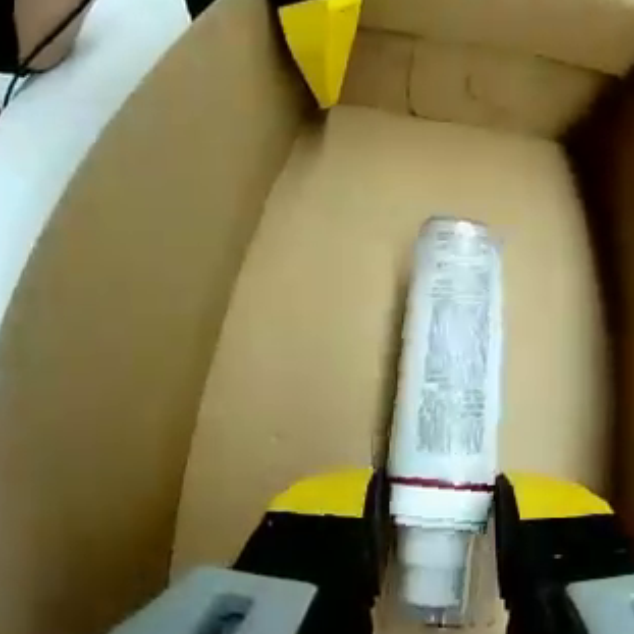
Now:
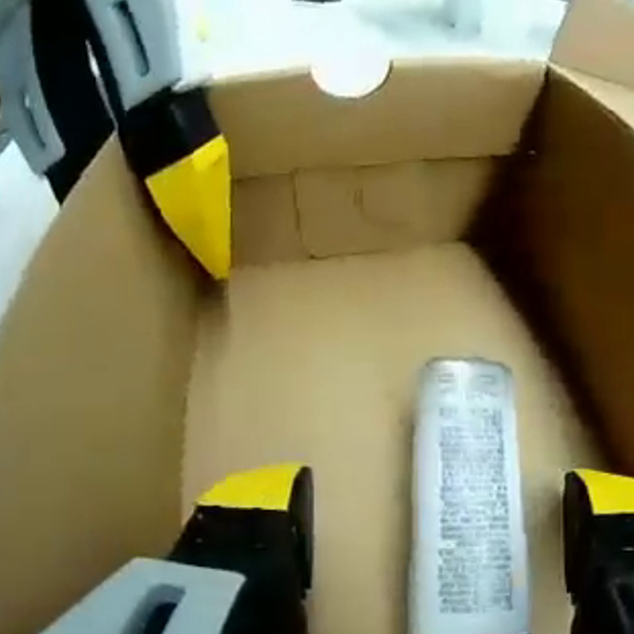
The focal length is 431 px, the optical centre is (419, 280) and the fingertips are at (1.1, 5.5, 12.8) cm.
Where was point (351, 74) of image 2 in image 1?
out of view
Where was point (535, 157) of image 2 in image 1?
out of view
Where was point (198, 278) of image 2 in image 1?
[306, 104]
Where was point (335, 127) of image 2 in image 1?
[464, 5]
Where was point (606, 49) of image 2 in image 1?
out of view
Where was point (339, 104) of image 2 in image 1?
out of view
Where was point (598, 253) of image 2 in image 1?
out of view
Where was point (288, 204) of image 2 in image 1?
[403, 62]
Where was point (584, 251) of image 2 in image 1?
out of view
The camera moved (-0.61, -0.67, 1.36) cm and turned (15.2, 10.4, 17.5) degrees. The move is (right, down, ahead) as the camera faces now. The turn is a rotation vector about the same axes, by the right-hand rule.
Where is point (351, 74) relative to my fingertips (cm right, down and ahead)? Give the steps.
In image 1: out of view, so can't triangulate
Estimated depth: about 14.3 cm
Right of the camera: about -2.5 cm
Down from the camera: about -7.6 cm
Offset = (right, down, depth) - fingertips = (-2.5, -7.6, 14.3) - (1.1, 5.5, 12.8) = (-3.6, -13.1, 1.5) cm
Between the fingers? no
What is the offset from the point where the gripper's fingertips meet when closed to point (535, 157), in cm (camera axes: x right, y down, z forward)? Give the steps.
In image 1: out of view, so can't triangulate
Estimated depth: about 17.7 cm
Right of the camera: about 5.0 cm
Down from the camera: about -5.3 cm
Offset = (right, down, depth) - fingertips = (5.0, -5.3, 17.7) - (1.1, 5.5, 12.8) = (3.9, -10.8, 4.9) cm
Between the fingers? no
